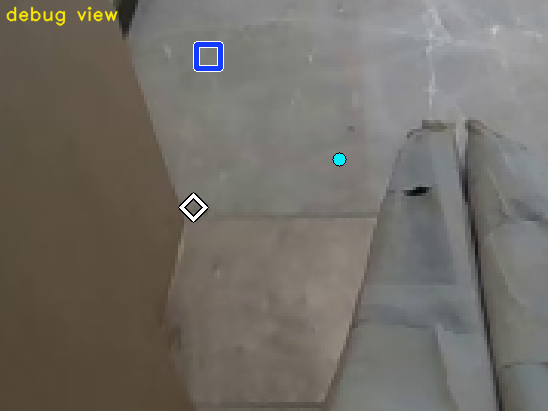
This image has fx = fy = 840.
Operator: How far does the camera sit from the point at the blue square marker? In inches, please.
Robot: 48.9
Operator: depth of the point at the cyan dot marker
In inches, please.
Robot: 42.3
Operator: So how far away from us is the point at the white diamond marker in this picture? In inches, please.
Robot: 41.4
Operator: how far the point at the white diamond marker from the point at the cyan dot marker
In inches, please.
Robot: 7.5
